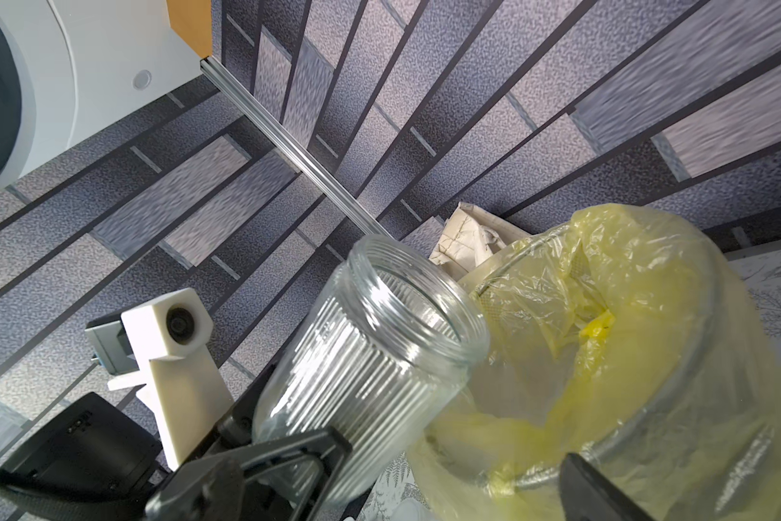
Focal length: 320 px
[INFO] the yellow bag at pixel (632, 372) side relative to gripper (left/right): right
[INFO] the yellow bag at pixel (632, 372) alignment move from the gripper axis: right: 123 millimeters and down: 23 millimeters
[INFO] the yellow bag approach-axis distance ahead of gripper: 71 millimeters
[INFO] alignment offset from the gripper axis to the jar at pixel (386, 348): left: 5 millimeters and up: 9 millimeters
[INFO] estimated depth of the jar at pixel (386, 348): 132 millimeters
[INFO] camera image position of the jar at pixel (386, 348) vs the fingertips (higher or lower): higher
